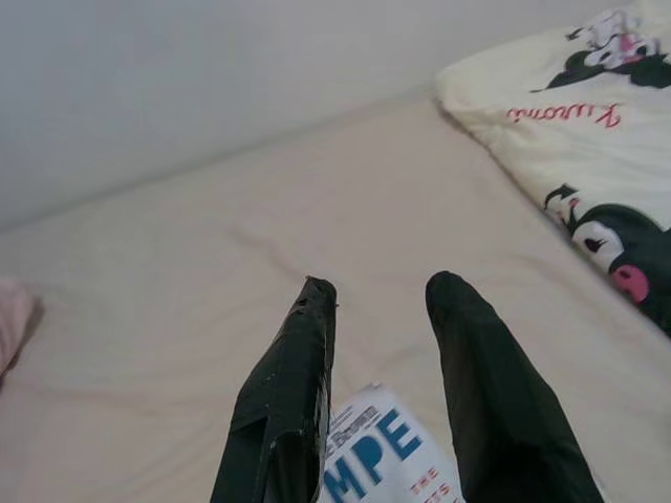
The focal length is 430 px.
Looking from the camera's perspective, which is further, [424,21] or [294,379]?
[424,21]

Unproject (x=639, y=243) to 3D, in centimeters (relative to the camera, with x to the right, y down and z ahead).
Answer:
(30.7, -0.9, 44.2)

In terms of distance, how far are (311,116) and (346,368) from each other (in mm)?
581

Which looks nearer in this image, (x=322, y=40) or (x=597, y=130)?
(x=597, y=130)

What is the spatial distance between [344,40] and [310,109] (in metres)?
0.145

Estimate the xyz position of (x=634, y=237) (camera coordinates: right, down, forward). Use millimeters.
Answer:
(307, -16, 448)

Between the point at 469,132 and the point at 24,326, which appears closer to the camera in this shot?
the point at 24,326

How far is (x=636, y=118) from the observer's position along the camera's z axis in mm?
571

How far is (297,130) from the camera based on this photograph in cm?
89.6

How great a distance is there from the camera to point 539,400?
0.217ft

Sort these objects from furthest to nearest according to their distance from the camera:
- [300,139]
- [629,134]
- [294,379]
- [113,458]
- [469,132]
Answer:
[300,139], [469,132], [629,134], [113,458], [294,379]

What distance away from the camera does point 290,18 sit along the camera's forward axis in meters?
0.784

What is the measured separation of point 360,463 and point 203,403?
20.4 centimetres

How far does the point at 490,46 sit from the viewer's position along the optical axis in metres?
0.866

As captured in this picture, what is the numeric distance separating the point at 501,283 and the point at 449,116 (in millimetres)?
410

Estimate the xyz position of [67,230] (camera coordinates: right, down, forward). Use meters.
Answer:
(-0.542, -0.045, 0.845)

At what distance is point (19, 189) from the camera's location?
2.829ft

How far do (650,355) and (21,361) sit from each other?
77.9cm

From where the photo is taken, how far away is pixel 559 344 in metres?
0.434

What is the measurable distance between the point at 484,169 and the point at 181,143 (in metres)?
0.590

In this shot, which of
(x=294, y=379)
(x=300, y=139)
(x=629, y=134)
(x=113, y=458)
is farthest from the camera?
(x=300, y=139)

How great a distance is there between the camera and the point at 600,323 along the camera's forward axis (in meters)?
0.437

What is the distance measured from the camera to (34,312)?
2.276 ft
